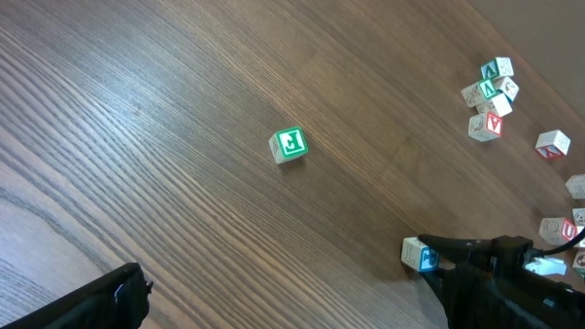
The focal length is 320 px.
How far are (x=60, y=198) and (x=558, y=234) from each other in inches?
24.23

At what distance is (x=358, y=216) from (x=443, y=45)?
300 millimetres

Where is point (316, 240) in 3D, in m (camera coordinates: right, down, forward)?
(0.027, 0.085, 0.352)

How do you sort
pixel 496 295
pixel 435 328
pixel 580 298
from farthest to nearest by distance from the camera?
pixel 435 328 → pixel 580 298 → pixel 496 295

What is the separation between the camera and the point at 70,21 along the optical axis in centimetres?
32.1

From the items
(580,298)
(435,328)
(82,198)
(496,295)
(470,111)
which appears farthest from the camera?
(470,111)

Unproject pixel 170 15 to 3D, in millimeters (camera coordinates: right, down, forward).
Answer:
(-135, -165, 353)

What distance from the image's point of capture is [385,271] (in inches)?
14.56

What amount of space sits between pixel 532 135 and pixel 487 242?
0.29m

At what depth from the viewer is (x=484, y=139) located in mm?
448

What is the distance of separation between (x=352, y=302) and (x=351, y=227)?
83 millimetres

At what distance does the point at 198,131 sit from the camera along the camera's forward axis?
1.105 feet

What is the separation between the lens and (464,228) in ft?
1.37

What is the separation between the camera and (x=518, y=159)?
472mm

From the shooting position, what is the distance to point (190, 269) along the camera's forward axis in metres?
0.31

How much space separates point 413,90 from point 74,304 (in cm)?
44.6

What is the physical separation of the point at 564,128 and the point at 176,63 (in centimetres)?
61.2

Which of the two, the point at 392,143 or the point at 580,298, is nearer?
the point at 580,298

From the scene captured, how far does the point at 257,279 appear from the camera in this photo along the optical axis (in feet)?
1.07

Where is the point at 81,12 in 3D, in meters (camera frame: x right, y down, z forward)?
(-0.215, -0.155, 0.325)

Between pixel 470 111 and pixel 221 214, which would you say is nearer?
pixel 221 214

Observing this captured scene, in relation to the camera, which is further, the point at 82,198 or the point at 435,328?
the point at 435,328

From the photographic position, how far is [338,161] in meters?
0.38
